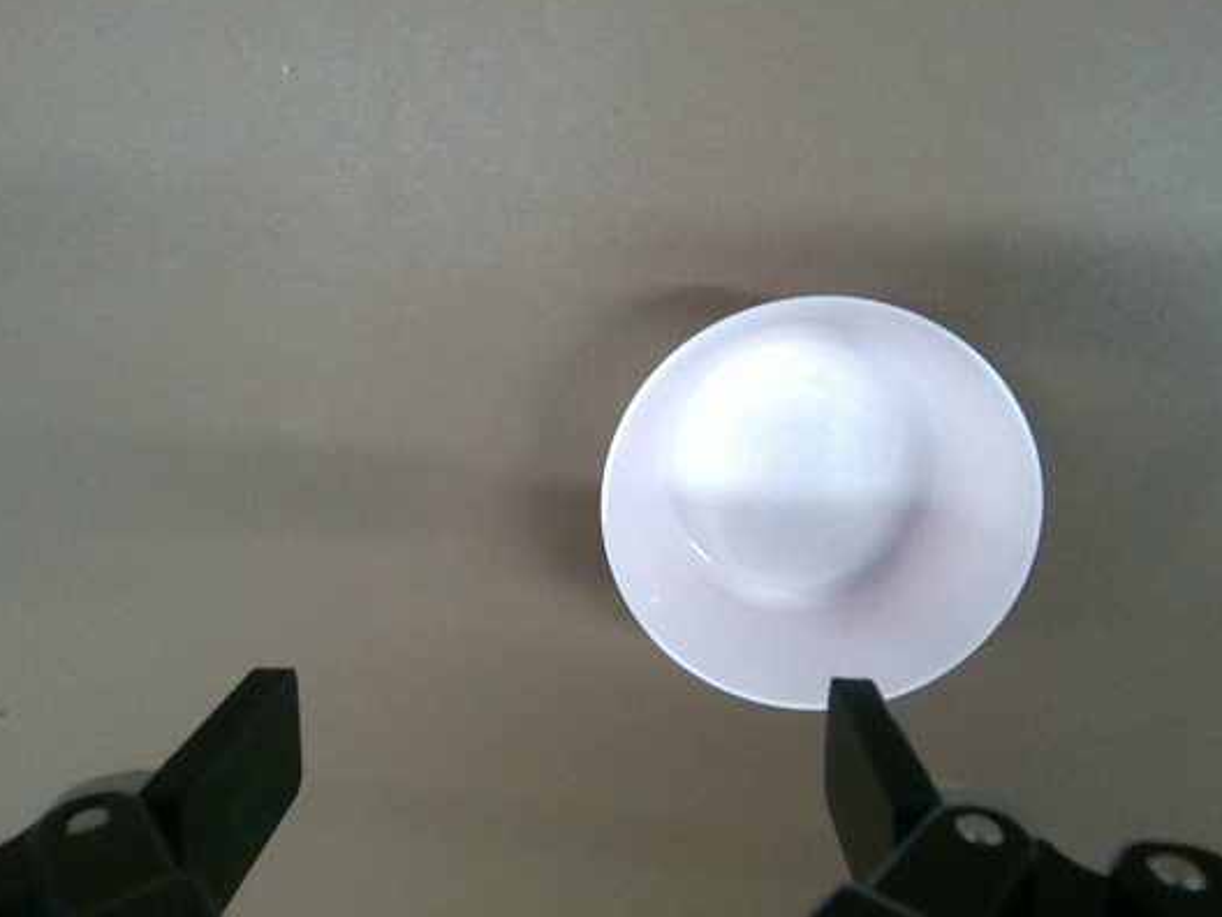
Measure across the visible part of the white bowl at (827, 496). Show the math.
True span ≈ 12.0 cm
Edge pixels: (604, 541), (1037, 462)
Span in pixels = sqrt((1037 - 604)^2 + (541 - 462)^2) = 440 px
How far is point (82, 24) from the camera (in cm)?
27.6
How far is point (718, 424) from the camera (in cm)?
28.5
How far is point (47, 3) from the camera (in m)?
0.275
